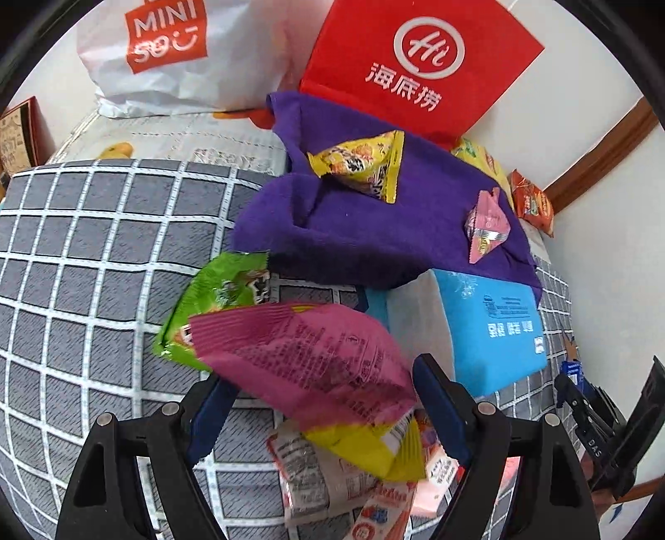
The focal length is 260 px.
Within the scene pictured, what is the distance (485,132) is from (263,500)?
608mm

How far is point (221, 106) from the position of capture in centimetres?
21.3

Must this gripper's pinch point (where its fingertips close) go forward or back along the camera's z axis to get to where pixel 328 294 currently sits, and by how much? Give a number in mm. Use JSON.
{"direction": "forward", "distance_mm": 45}

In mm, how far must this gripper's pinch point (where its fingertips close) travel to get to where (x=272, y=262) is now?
69

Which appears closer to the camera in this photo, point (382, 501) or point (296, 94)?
point (382, 501)

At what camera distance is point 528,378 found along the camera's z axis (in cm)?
23.1

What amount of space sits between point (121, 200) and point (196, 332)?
0.471 feet

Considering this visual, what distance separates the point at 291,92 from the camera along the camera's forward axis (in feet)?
0.694

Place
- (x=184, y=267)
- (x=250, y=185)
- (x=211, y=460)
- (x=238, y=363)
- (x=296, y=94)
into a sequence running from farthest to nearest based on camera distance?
(x=296, y=94) > (x=250, y=185) > (x=184, y=267) > (x=211, y=460) > (x=238, y=363)

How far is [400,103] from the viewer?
0.796ft

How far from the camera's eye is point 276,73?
8.21 inches

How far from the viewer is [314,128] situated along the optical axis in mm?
237

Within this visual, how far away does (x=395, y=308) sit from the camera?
7.18 inches

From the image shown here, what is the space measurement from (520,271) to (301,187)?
0.296m

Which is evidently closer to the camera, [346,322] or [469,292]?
[346,322]

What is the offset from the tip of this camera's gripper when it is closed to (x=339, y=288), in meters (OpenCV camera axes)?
(0.008, -0.035, 0.051)

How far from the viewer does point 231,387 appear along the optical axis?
0.093 meters

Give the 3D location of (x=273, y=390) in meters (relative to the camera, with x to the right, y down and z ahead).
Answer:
(-0.020, 0.037, 0.087)

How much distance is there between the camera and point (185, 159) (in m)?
0.177

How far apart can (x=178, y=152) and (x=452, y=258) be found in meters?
0.286

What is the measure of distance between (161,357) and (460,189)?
0.396 m

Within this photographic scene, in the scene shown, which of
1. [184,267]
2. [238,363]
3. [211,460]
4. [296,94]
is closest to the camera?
[238,363]

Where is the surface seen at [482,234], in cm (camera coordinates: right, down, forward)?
(17.0, -5.9, 24.0)

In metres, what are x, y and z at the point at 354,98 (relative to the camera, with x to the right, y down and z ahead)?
(0.031, -0.227, 0.243)

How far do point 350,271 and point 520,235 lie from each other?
11.34 inches

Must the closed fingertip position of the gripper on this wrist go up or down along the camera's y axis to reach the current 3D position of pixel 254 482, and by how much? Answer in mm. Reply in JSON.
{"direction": "down", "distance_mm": 76}

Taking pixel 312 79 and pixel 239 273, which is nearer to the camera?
pixel 239 273
